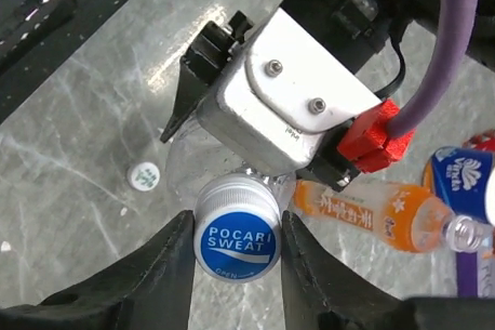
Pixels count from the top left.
Would the white cap @ (236, 212) need a longer hook than the bottle @ (409, 218) to pull it in to the camera?
no

Is pulling the white cap @ (236, 212) to the left in the photo a way to move it away from the bottle @ (409, 218)?
yes

Counting sideways only, which of the white cap @ (236, 212) or the bottle @ (409, 218) sits farther from the left side of the frame?
the bottle

